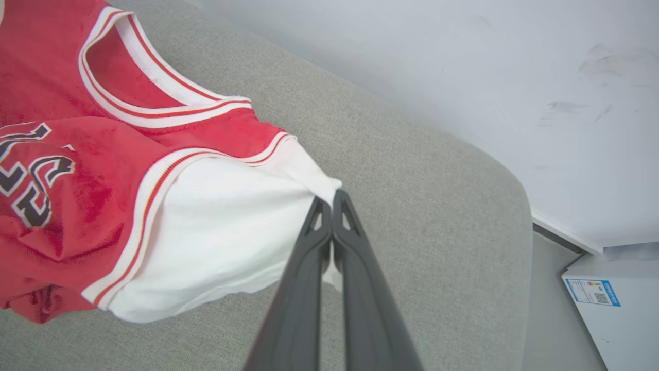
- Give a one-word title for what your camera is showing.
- Laundry
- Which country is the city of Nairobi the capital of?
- Nairobi is the capital of Kenya.
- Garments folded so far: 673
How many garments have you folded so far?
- I have folded 673 garments so far.
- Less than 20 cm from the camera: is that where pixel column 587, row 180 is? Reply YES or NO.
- NO
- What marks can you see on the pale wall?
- Faint grey scuffs
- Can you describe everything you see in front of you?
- My dark gripper is at the white edge of a red and white garment with striped trim, which lies on a grey-beige surface with a rounded corner. Behind that surface is a pale, slightly scuffed wall. On the right there is a white object with a blue and white label on it.
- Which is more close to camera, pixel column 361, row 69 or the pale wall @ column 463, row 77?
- the pale wall @ column 463, row 77
